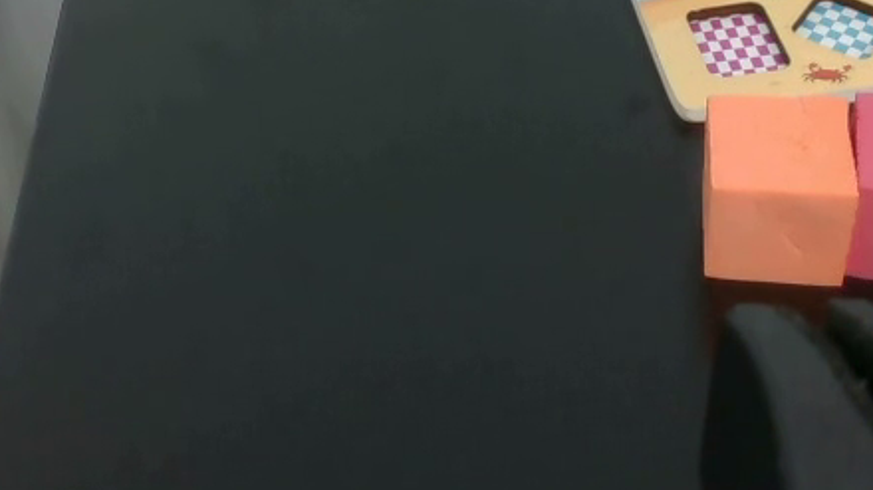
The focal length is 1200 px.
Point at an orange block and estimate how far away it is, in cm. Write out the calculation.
Pixel: (782, 191)
Endpoints: (779, 280), (783, 97)
Size in pixels = sqrt((783 - 779)^2 + (280 - 97)^2) = 183 px
True size ≈ 4.8 cm
Depth = focal length * true size / size in pixels = 1200 * 4.8 / 183 = 31.5 cm
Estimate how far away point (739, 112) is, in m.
0.318
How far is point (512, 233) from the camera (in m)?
0.343
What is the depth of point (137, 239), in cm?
36.2
